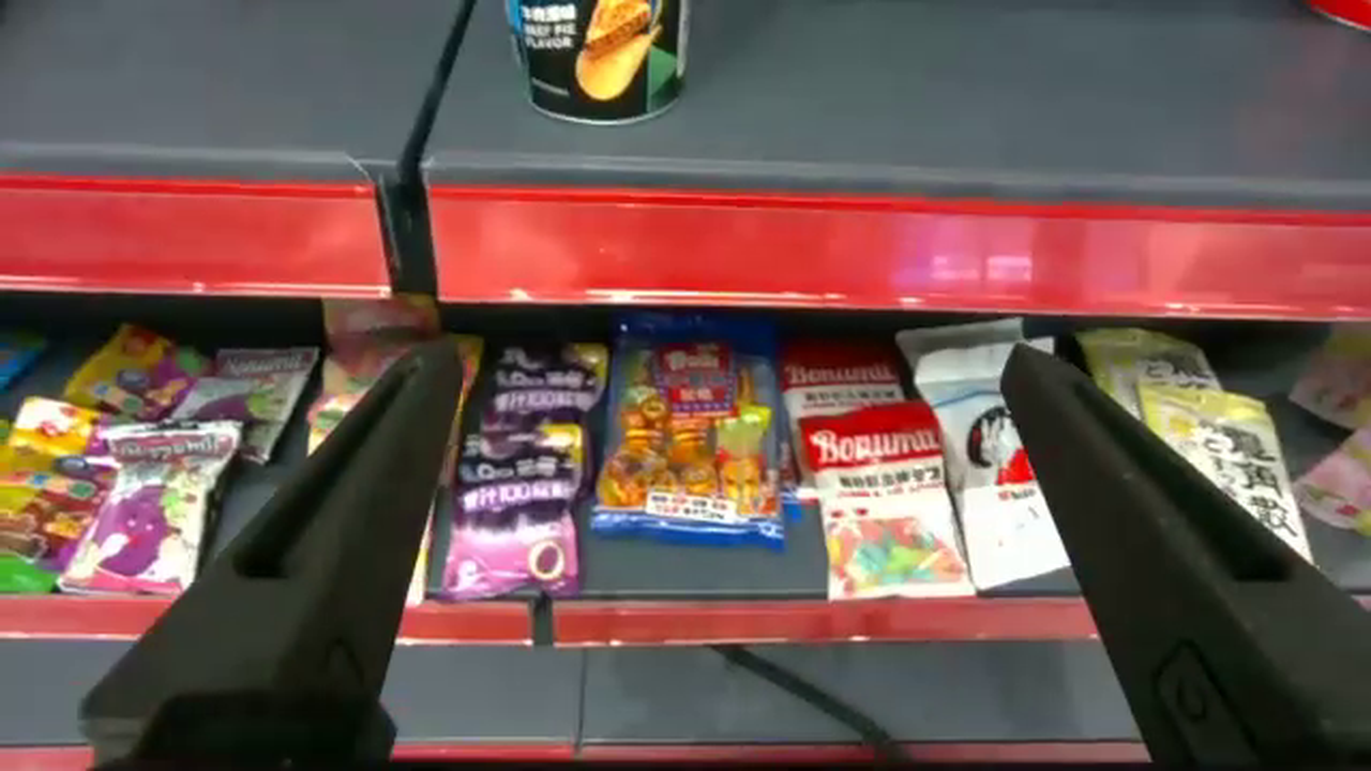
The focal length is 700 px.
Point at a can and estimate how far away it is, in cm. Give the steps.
Position in the image: (596, 46)
Opposite edges: (519, 62), (684, 62)
Apparent size = 684 - 519 = 165 px
True size ≈ 5.8 cm
Distance from the camera = focal length × true size / apparent size = 700 × 5.8 / 165 = 24.6 cm
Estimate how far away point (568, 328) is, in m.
0.693
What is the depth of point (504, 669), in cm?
90.7
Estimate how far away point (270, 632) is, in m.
0.071
